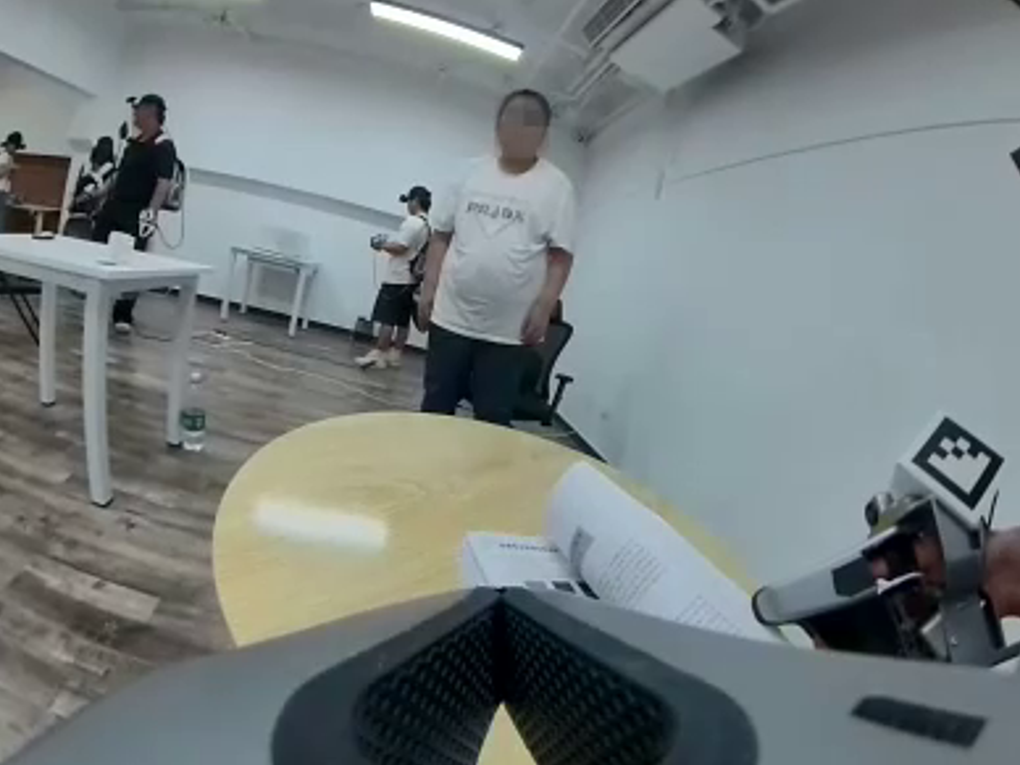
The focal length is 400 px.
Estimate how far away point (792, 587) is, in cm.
20.0
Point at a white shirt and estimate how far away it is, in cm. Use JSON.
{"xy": [511, 251], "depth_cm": 138.4}
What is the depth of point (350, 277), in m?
4.043
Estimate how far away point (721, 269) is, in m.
1.985
